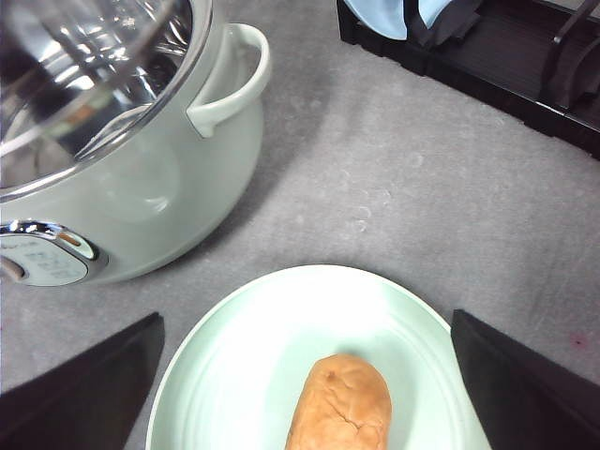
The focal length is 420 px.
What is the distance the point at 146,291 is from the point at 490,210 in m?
0.268

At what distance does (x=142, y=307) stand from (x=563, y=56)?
391 mm

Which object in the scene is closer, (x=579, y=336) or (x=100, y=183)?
(x=100, y=183)

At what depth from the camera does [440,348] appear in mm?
263

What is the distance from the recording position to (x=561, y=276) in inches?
11.26

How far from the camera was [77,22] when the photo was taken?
1.158 ft

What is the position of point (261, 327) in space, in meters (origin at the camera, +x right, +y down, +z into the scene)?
(-0.033, 0.072, 0.293)

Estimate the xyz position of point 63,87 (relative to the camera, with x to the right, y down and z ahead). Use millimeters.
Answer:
(-217, -121, 377)

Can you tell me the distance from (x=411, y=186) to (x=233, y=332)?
0.174 meters

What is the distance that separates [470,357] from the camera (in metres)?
0.110

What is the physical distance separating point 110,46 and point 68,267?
8.17 inches

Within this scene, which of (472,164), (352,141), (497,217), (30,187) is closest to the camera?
(30,187)

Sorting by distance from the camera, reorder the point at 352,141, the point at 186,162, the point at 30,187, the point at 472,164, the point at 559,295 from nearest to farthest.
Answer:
the point at 30,187 < the point at 186,162 < the point at 559,295 < the point at 472,164 < the point at 352,141

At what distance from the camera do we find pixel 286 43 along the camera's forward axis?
1.429 ft

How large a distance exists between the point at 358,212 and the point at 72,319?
235 millimetres

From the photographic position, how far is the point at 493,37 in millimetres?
383

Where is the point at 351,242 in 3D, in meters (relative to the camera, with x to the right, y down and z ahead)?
(0.033, 0.014, 0.321)

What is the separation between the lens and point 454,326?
124mm

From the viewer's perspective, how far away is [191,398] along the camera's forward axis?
275mm

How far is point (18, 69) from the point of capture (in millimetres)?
359

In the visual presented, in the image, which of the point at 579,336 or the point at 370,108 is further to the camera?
the point at 370,108

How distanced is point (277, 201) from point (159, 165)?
0.122 m

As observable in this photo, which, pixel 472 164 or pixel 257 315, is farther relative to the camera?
pixel 472 164
